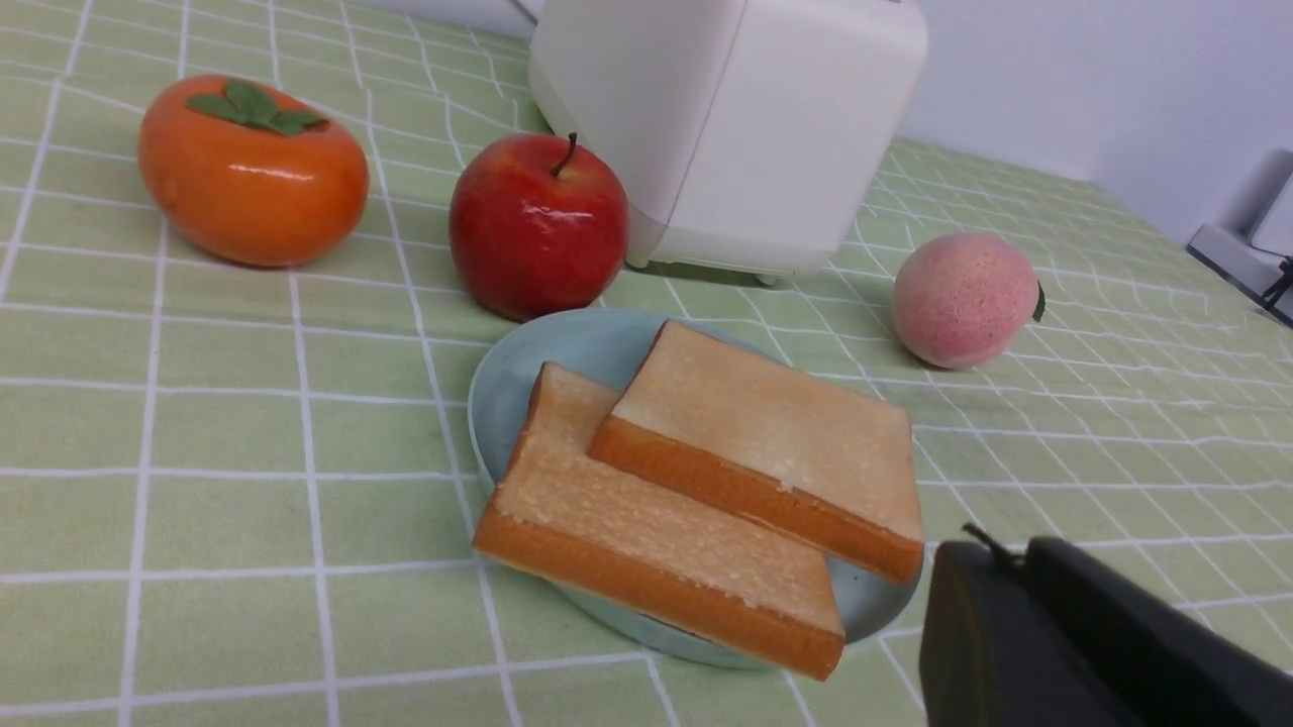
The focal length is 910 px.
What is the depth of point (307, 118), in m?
0.365
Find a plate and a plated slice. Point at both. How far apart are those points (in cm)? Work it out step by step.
Plate: at (594, 339), depth ≈ 39.5 cm
Plated slice: at (590, 528), depth ≈ 25.2 cm
Offset across the image ≈ 5.8 cm
Depth offset = 39.5 - 25.2 = 14.3 cm
Total distance = sqrt(offset across the image^2 + depth offset^2) = sqrt(5.8^2 + 14.3^2) = 15.4 cm
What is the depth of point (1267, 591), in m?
0.492
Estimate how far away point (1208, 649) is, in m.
0.089
